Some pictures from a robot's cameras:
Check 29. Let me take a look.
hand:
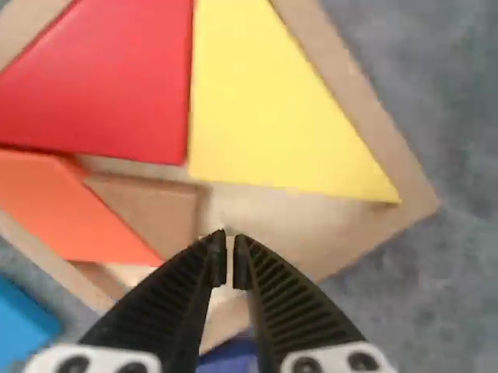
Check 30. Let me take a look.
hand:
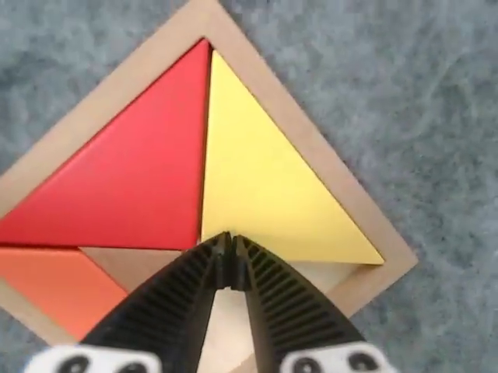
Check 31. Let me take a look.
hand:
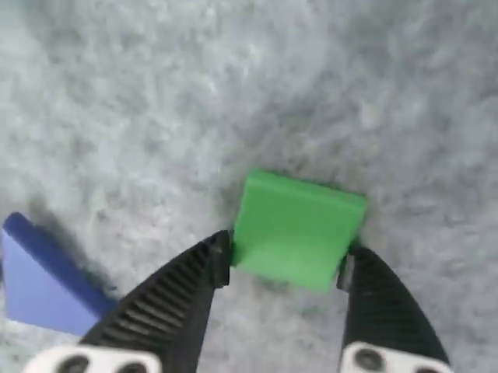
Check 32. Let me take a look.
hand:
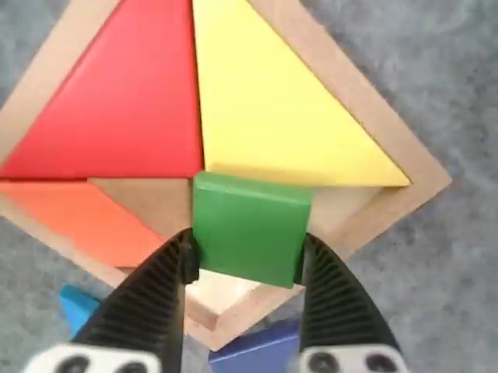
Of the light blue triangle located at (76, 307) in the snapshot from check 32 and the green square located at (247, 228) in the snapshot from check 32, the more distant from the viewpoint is the light blue triangle.
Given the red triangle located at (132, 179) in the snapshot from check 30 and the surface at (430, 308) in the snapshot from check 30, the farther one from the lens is the surface at (430, 308) in the snapshot from check 30.
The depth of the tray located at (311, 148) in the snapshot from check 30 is 0.126 metres.
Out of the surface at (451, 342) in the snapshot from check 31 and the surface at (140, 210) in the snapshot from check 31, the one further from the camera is the surface at (451, 342) in the snapshot from check 31.
